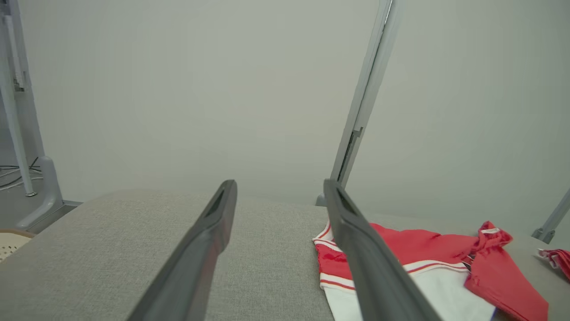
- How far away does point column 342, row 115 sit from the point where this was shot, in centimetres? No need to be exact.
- 70 centimeters
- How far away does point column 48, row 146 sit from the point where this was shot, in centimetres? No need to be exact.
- 67 centimeters
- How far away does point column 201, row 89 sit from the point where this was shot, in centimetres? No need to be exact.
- 65 centimeters
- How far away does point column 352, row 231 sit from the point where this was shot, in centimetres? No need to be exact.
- 7 centimeters
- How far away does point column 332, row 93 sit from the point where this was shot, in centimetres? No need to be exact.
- 67 centimeters
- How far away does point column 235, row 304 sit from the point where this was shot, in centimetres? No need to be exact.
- 23 centimeters
